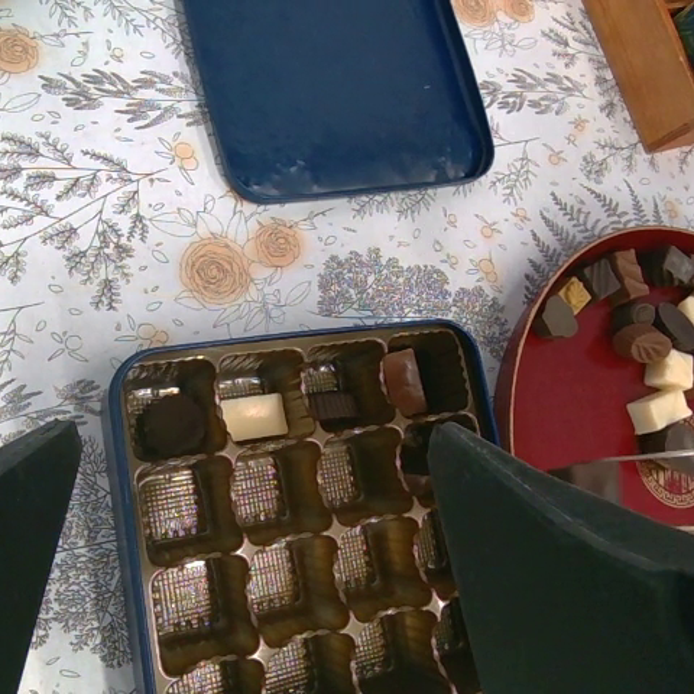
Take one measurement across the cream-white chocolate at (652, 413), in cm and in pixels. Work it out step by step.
Real size ≈ 3.7 cm
Edges: (632, 421), (685, 400)
Size in the image = √((685 - 632)² + (421 - 400)²) = 57 px
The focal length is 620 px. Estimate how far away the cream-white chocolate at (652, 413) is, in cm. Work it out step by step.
Depth = focal length · real size / size in the image = 620 · 3.7 / 57 = 40.2 cm
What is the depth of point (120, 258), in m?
0.325
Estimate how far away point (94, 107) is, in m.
0.337
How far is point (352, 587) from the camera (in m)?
0.321
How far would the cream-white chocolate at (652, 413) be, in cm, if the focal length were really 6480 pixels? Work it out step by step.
Depth = focal length · real size / size in the image = 6480 · 3.7 / 57 = 420.6 cm
